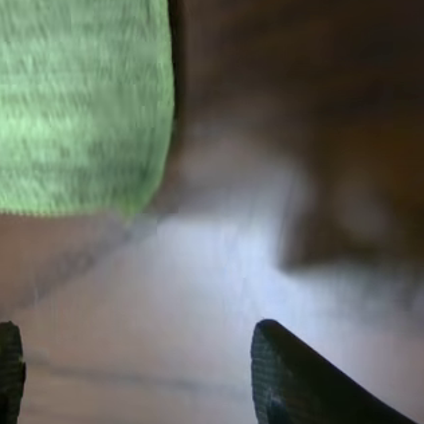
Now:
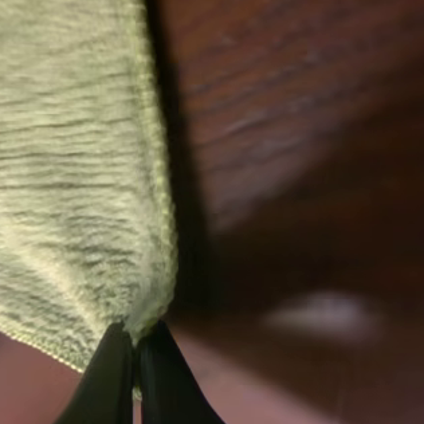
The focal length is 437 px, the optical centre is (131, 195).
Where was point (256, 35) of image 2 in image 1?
out of view
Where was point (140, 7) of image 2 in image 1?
out of view
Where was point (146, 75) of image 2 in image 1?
out of view
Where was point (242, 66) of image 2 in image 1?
out of view
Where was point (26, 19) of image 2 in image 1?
out of view
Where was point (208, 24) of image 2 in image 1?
out of view
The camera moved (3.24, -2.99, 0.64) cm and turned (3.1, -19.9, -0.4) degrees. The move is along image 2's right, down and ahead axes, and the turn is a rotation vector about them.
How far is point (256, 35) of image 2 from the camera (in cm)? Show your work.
Same point in image 1: out of view, so can't triangulate
Depth ≈ 6.2 cm
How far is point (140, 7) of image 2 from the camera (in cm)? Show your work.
Same point in image 1: out of view, so can't triangulate
Depth ≈ 7.5 cm
